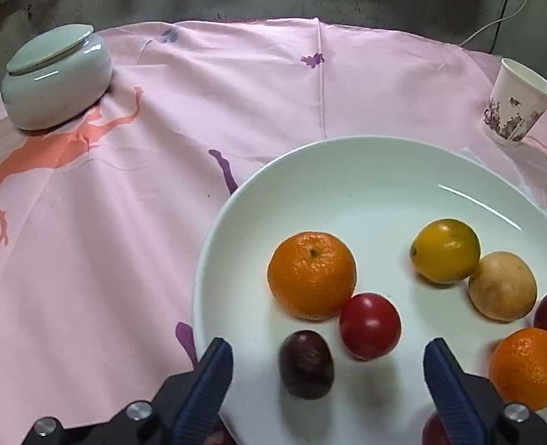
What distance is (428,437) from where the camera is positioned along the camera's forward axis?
0.120 meters

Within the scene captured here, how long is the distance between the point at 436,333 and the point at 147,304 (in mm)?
164

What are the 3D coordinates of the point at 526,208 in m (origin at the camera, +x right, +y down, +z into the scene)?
(0.190, -0.014, 0.213)

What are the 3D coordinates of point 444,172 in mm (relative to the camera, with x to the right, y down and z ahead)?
(128, -40, 240)

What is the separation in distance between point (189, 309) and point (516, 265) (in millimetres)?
189

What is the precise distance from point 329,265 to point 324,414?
0.072 m

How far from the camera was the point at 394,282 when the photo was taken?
196 mm

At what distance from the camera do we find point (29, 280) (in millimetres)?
194

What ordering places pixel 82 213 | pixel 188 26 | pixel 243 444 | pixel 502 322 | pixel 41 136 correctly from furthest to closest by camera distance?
pixel 188 26 → pixel 41 136 → pixel 82 213 → pixel 502 322 → pixel 243 444

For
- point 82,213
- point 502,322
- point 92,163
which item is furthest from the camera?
point 92,163

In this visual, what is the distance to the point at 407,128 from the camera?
1.030ft

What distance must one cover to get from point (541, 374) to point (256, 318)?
149 mm

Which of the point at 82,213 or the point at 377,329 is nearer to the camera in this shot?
the point at 377,329

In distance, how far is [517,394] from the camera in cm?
12.0

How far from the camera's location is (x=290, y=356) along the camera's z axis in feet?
0.465

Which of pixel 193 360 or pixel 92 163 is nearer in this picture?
pixel 193 360

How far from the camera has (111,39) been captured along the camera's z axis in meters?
0.461

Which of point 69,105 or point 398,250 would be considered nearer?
point 398,250

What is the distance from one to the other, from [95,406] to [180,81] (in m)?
0.319

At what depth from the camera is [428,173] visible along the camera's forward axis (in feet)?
0.793

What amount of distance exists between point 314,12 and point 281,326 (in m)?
0.965

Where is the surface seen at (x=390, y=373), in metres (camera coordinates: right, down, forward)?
(0.059, 0.077, 0.159)

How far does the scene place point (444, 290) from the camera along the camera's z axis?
7.54 inches
